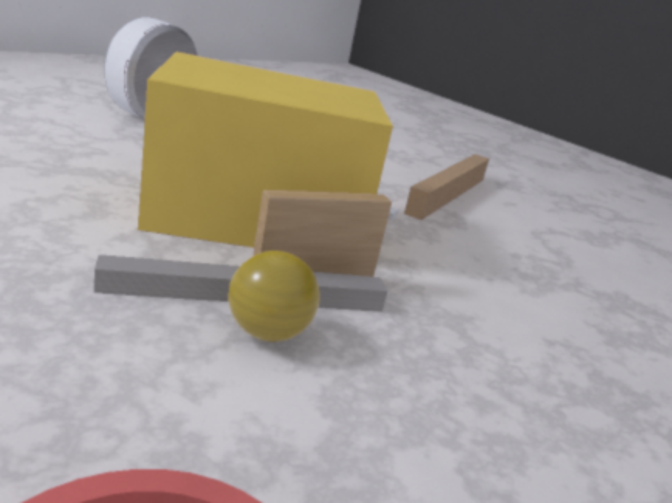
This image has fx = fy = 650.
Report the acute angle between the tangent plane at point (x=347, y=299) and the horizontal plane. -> 90 degrees
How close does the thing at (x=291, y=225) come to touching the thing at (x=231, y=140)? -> 15 mm
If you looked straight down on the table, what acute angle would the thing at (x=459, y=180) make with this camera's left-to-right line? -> 61 degrees
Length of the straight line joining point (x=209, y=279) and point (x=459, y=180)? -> 293 mm
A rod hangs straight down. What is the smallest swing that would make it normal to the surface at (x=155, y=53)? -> 90 degrees
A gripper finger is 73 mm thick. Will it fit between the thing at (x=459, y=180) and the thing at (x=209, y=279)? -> Yes
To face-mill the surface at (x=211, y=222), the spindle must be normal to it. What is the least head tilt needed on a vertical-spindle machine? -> 90 degrees
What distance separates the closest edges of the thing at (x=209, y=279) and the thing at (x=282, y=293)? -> 8 mm
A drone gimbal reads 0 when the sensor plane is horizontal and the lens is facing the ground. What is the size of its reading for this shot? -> 66 degrees
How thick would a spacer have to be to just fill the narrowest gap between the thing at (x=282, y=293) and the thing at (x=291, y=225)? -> 23 mm
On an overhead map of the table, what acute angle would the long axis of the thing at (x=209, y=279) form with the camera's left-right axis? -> 11 degrees
